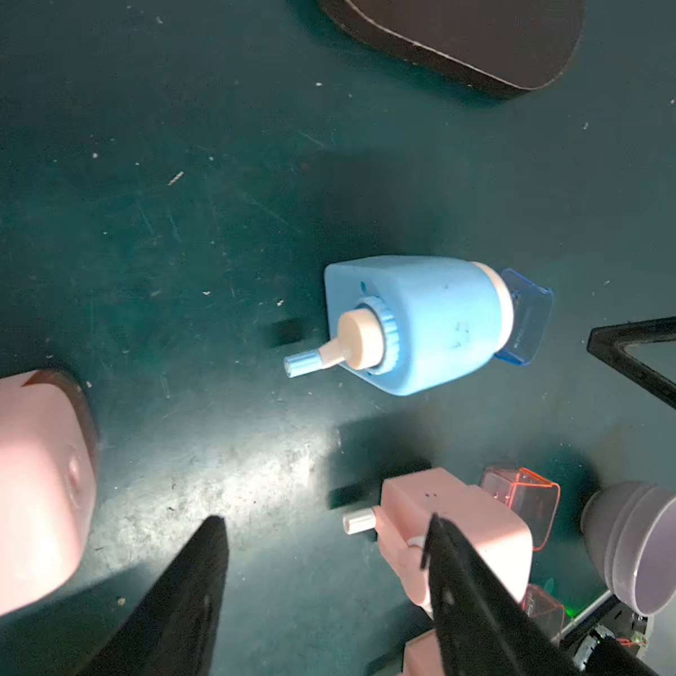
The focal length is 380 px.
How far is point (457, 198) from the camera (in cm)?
25.8
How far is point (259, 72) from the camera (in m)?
0.192
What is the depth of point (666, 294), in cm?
39.8
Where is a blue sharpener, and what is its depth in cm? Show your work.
Position in the image: (431, 327)
Endpoints: (406, 396), (432, 257)
Size in pixels = √((432 − 406)² + (396 − 257)²) = 141 px
Actual size ≈ 6.2 cm
Distance from the camera = focal length × actual size / size in pixels = 380 × 6.2 / 141 = 16.7 cm
